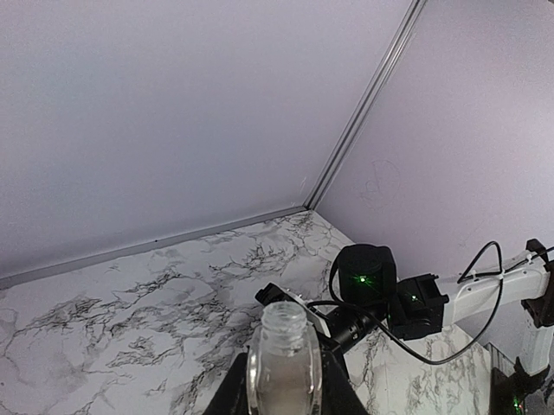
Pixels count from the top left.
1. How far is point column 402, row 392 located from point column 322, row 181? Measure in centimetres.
About 64.3 cm.
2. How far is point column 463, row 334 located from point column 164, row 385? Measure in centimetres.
About 74.2 cm.
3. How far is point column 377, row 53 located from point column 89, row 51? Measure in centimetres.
About 70.0 cm.
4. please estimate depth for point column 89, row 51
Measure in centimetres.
About 24.2 cm.
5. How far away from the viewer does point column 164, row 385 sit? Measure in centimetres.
About 28.6 cm.
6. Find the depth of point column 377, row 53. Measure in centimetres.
About 68.7 cm.
